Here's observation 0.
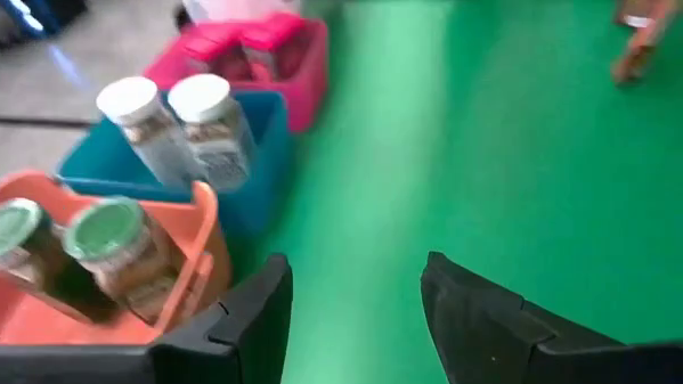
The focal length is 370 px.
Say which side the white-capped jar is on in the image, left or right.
left
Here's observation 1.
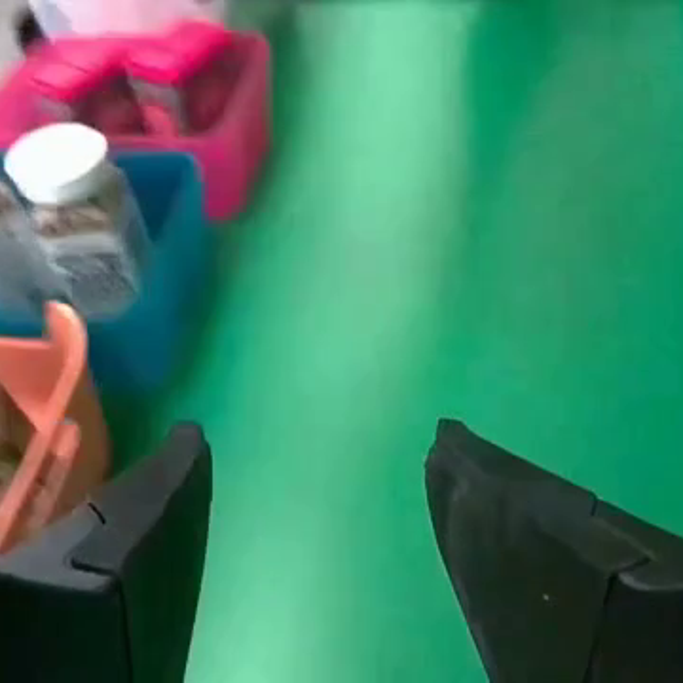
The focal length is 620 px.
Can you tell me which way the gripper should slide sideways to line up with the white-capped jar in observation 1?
left
